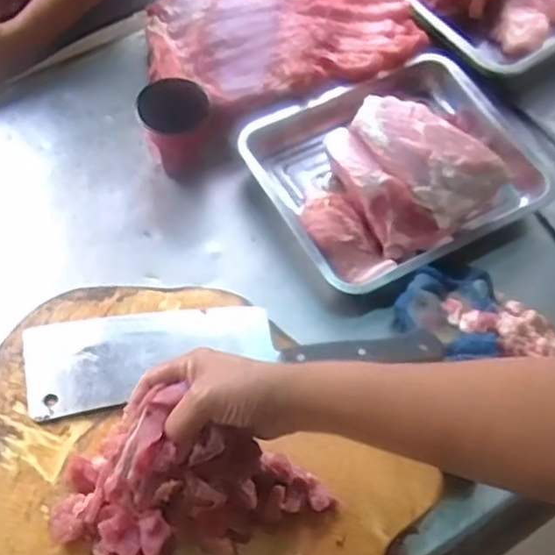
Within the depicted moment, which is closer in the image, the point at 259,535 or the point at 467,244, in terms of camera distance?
the point at 259,535

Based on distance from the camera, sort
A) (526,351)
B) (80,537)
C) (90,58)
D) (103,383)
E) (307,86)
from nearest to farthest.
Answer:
1. (80,537)
2. (103,383)
3. (526,351)
4. (307,86)
5. (90,58)

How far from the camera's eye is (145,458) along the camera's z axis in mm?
469

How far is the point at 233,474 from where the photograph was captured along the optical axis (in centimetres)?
50.5

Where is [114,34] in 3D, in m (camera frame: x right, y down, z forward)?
(-0.221, -0.323, 0.956)

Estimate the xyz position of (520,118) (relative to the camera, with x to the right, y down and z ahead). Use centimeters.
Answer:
(30.1, -19.4, 93.1)

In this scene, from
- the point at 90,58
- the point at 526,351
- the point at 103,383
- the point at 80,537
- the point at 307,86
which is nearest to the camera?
the point at 80,537

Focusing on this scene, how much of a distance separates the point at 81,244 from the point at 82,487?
0.344m

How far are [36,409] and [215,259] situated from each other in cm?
29.6

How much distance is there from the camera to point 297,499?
1.764ft

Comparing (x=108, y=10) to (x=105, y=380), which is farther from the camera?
(x=108, y=10)

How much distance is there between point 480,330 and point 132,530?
411 millimetres

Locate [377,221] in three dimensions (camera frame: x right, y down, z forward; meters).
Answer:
(0.107, -0.058, 0.779)

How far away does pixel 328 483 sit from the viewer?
565 millimetres

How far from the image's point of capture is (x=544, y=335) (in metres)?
0.750

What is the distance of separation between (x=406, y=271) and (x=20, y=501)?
1.509 ft

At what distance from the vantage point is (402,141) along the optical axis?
0.772 m

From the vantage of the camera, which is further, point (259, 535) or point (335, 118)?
point (335, 118)

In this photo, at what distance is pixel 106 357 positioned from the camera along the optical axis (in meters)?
0.601

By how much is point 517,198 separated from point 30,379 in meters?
0.605

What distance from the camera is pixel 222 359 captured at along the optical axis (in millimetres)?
498

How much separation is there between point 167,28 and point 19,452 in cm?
56.7

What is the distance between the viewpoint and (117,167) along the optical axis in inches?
33.21
